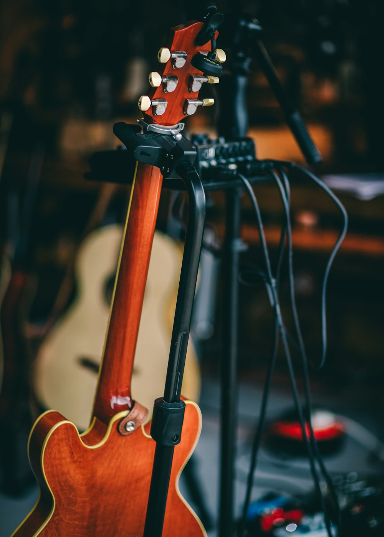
the stand clamp at pixel (156,145) maximum length (mm) = 126
camera-to-black metal tube at pixel (186,280) distance (mm) = 1017
closest between the black cable at pixel (303,347) and the acoustic guitar at pixel (91,323) = black cable
the black cable at pixel (303,347) grasp width (mm) = 7
the acoustic guitar at pixel (91,323) measured width (mm) = 372
the black metal tube at pixel (186,280) - width (mm) = 21
